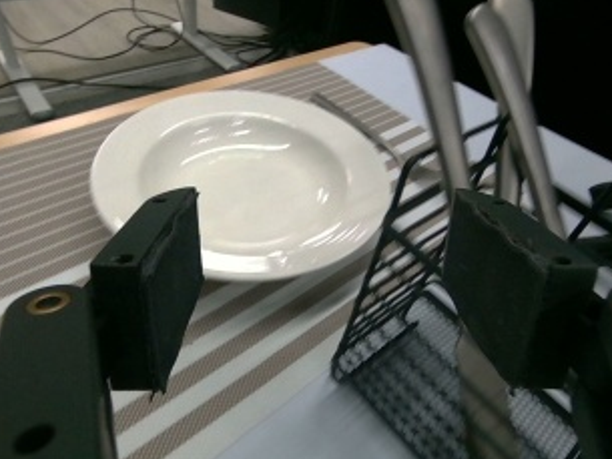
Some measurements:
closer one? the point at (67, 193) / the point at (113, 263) It looks like the point at (113, 263) is nearer.
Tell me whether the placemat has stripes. Yes, it does
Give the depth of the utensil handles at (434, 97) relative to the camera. Roughly 0.148 m.
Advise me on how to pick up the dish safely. Grip it firmly by the rim and keep it level, since it may break if dropped.
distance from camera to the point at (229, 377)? Roughly 0.240 m.
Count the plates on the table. One
